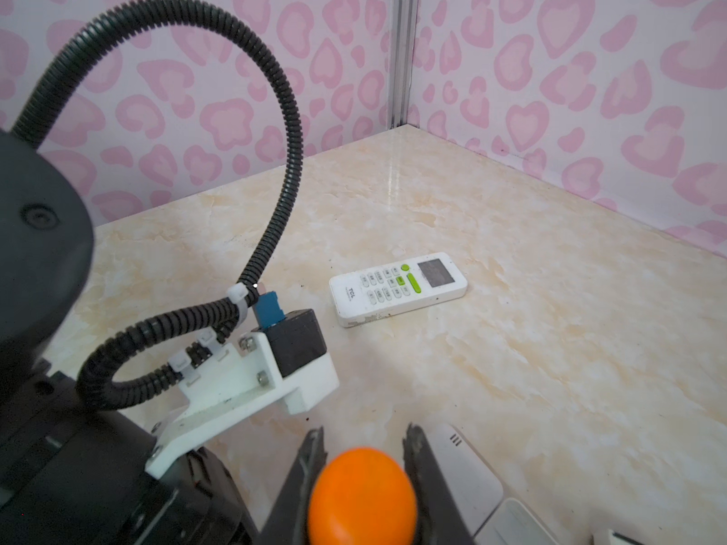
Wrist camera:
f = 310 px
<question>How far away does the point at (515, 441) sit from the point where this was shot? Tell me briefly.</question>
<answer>226 mm.</answer>
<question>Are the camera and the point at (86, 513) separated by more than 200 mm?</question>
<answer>nope</answer>
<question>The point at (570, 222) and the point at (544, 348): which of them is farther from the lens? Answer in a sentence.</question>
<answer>The point at (570, 222) is the farther one.</answer>
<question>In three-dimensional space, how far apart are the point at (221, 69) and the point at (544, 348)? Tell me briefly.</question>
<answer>Around 572 mm.</answer>
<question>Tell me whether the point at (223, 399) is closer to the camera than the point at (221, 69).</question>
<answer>yep</answer>
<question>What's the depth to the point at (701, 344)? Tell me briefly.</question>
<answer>Close to 285 mm.</answer>
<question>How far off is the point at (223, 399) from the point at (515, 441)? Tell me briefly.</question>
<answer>About 206 mm.</answer>
